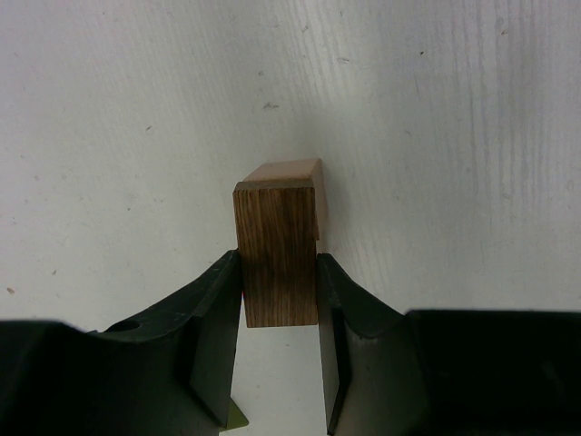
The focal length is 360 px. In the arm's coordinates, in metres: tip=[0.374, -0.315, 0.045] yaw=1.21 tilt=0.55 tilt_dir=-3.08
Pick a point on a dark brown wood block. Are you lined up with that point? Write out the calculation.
Dark brown wood block: pixel (275, 237)
Where the gripper would land: (276, 279)
Offset right in the image ~ 0.002 m
Offset up in the image ~ 0.022 m
Image right, in the arm's axes = (cos(yaw), sin(yaw)) = (cos(1.21), sin(1.21)) = (0.353, 0.936)
Image up, in the arm's axes = (-sin(yaw), cos(yaw)) = (-0.936, 0.353)
Move = offset right * image right + offset up * image up = 0.002 * (0.353, 0.936) + 0.022 * (-0.936, 0.353) = (-0.020, 0.010) m
Target = tip + move = (0.374, -0.315) + (-0.020, 0.010) = (0.354, -0.305) m
Length of the move = sqrt((-0.020)**2 + 0.010**2) = 0.022 m
Lined up (within 0.02 m)? 0.022 >= 0.02, so no
